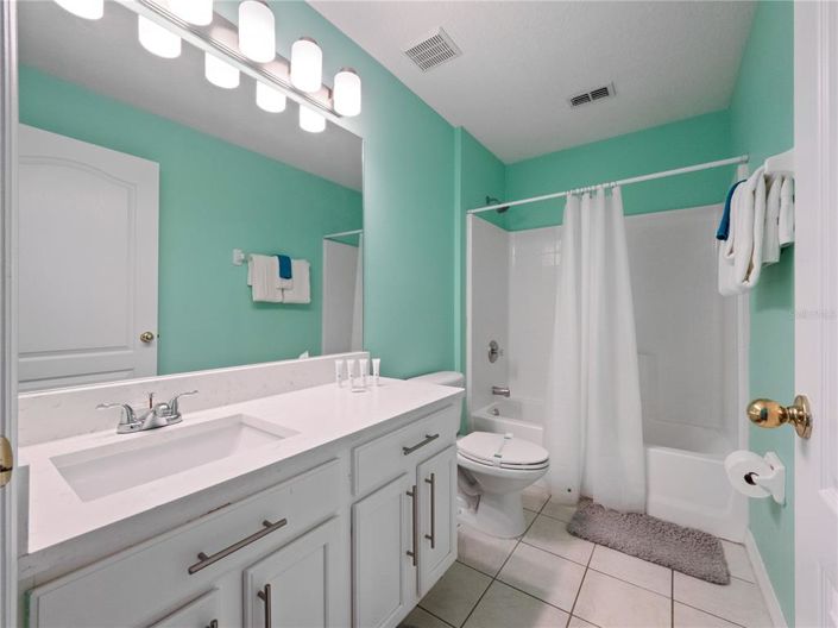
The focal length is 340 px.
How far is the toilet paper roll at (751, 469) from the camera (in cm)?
122.1
